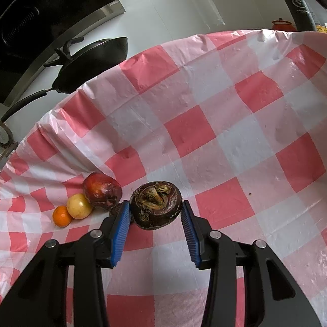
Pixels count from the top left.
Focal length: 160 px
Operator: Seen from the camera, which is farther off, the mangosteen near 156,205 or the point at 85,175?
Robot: The point at 85,175 is the more distant one.
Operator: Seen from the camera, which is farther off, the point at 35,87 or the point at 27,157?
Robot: The point at 35,87 is the more distant one.
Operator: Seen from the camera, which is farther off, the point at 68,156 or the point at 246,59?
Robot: The point at 68,156 is the more distant one.
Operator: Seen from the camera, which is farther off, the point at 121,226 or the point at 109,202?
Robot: The point at 109,202 is the more distant one.
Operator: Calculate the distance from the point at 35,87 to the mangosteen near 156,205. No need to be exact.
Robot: The distance is about 1008 mm.
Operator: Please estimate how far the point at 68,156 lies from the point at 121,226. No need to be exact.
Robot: Somewhere around 189 mm.
